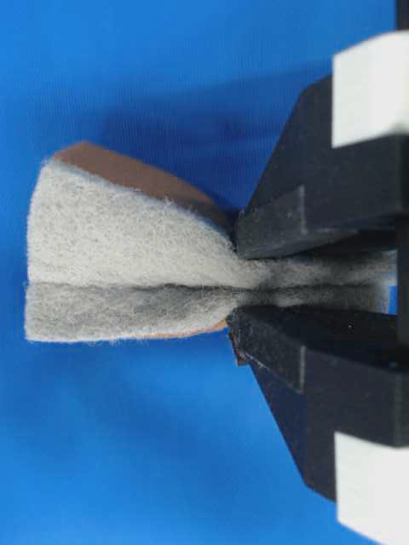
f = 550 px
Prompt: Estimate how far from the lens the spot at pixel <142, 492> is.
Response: approx. 19.3cm

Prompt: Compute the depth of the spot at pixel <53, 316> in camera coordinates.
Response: approx. 15.3cm

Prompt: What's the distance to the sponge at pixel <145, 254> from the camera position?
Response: approx. 15.0cm

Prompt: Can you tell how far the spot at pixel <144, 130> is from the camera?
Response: approx. 17.1cm

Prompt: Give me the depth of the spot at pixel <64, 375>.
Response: approx. 18.8cm

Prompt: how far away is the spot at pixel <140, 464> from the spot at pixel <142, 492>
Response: approx. 1.1cm

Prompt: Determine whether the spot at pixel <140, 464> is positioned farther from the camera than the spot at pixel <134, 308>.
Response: yes

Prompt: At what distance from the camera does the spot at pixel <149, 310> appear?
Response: approx. 15.3cm

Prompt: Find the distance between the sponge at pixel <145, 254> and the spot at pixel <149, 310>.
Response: approx. 1.5cm

